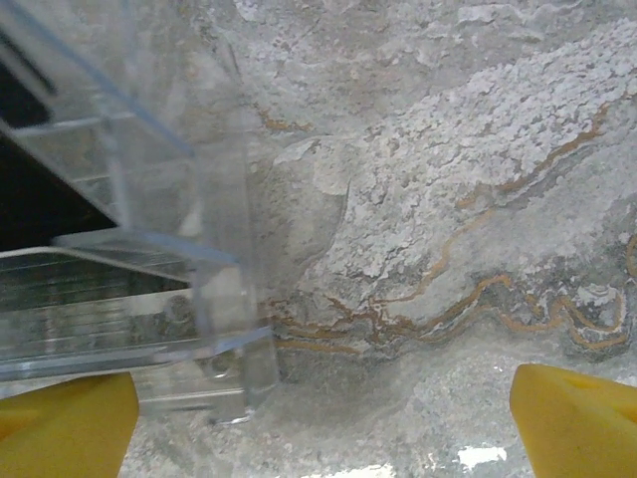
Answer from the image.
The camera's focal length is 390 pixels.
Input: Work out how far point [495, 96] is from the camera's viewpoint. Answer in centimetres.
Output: Roughly 12.1 centimetres.
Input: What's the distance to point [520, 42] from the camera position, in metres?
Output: About 0.120 metres.
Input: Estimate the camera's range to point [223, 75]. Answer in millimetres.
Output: Close to 128 millimetres.
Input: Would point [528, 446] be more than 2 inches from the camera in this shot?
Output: yes
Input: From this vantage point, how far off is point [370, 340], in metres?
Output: It's roughly 0.127 metres from the lens.
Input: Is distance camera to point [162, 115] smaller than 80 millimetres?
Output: no
